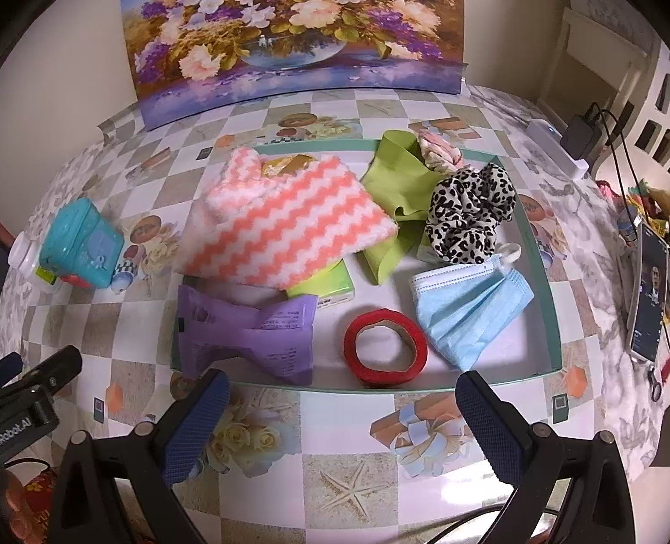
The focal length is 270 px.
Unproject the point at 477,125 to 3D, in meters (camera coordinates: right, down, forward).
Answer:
(0.206, -0.219, 0.318)

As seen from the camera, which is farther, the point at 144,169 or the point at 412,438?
the point at 144,169

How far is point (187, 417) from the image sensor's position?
0.07 meters

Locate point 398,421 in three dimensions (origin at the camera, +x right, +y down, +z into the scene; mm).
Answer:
(44, 104, 165)

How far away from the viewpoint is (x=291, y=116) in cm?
34.1

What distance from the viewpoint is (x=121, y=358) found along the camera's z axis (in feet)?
0.64

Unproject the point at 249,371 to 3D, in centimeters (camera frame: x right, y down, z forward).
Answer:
(-6.4, 7.3, 18.6)

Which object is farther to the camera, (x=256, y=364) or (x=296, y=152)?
(x=296, y=152)

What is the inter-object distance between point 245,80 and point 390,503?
567mm

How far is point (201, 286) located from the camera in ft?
0.73

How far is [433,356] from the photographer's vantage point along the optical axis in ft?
0.60

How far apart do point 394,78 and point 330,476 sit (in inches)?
20.48

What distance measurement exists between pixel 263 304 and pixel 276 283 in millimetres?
37

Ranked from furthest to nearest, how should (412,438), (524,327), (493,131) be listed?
(493,131)
(524,327)
(412,438)

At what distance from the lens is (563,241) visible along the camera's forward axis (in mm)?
222

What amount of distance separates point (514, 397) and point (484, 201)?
155mm

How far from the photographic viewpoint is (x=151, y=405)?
17.5 cm

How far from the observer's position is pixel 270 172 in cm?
21.3

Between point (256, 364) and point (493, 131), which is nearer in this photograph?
point (256, 364)

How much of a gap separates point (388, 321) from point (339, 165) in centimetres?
12.1

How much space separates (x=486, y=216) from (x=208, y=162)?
1.062 feet

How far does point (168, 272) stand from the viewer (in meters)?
0.23

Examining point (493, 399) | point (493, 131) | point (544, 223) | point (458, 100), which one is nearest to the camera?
point (493, 399)
